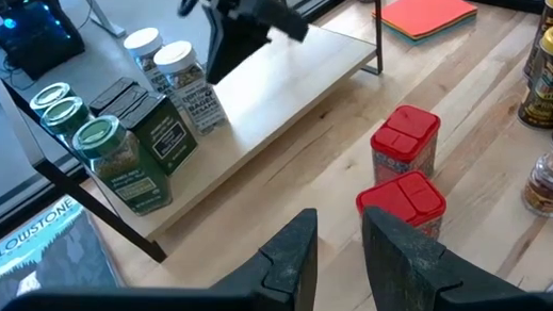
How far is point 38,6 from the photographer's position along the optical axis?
104.41 inches

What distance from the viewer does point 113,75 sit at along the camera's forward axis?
258.3cm

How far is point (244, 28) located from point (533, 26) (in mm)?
463

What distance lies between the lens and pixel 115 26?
3.10 m

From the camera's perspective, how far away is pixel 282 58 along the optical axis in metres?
0.53

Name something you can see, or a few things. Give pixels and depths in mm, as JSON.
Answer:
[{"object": "red tins", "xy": [403, 170], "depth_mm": 320}]

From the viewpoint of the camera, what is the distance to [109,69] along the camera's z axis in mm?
2648

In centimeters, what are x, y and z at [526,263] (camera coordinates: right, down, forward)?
(22.7, 9.8, 29.0)

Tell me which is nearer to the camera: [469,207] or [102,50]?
[469,207]

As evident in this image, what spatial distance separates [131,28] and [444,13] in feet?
10.02

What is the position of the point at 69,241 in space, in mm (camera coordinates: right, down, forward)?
(-253, 106, 439)

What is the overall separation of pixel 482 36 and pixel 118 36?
3090mm

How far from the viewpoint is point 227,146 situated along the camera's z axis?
1.413ft

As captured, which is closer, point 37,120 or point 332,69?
point 37,120

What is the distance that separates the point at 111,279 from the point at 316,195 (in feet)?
0.80

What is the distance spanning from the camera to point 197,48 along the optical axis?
253.3 cm

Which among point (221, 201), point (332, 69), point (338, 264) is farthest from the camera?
point (332, 69)

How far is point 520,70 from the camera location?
1.464 ft
